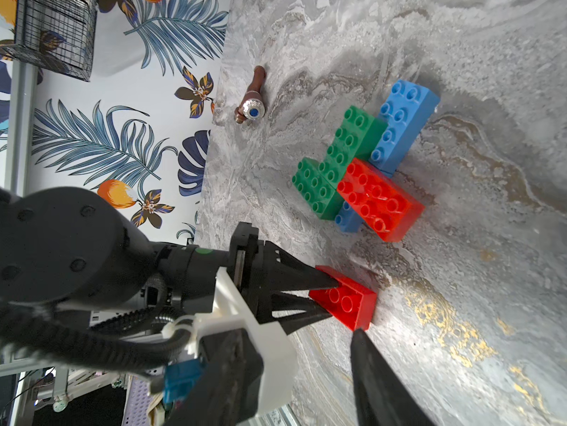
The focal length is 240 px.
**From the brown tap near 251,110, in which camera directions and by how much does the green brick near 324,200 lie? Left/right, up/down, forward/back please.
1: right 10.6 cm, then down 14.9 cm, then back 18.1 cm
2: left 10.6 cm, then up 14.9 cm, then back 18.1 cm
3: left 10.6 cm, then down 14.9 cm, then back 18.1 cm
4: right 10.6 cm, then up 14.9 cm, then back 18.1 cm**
1: right 10.6 cm, then down 14.9 cm, then back 18.1 cm

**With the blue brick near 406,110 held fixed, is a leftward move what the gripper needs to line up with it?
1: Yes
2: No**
2: No

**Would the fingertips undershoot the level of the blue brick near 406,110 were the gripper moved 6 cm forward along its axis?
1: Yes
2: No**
1: Yes

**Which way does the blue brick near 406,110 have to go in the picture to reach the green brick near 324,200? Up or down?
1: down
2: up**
1: down

